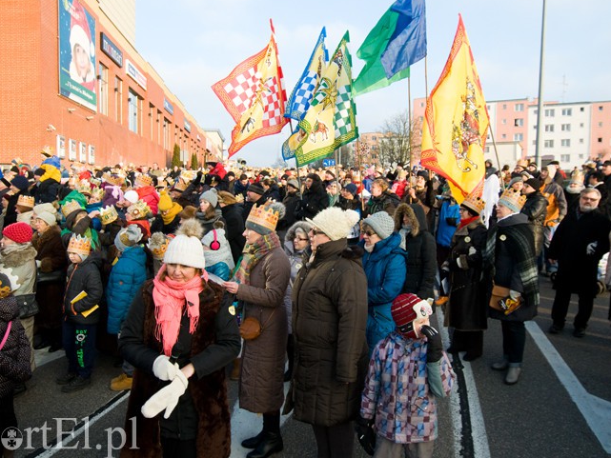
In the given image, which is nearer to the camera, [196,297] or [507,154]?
[196,297]

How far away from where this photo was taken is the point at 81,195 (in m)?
8.88

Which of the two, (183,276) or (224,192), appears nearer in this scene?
(183,276)

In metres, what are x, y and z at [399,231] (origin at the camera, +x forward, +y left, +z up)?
(5.48, -1.07, -0.03)

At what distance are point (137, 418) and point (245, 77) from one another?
7.10m

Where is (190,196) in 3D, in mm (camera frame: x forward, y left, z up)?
(10986, 2530, 716)

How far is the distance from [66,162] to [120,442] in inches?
1009

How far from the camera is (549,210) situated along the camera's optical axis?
988 cm

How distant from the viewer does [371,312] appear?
4552 mm

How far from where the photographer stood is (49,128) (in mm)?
25256

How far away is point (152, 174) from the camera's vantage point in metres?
17.2

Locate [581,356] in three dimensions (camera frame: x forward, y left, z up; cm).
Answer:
(584, -338, -156)

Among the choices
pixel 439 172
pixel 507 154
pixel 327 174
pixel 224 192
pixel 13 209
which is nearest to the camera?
pixel 439 172

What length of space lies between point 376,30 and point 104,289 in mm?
6130

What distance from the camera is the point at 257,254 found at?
4264 mm

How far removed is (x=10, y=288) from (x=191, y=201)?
6.17 meters

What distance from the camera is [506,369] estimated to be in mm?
5516

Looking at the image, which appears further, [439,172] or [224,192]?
[224,192]

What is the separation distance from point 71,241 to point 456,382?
4.51 m

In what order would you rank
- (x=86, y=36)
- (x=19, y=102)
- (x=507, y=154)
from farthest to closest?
(x=507, y=154)
(x=86, y=36)
(x=19, y=102)

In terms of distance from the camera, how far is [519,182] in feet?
19.7

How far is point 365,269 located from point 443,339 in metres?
2.47

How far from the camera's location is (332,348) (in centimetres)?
347
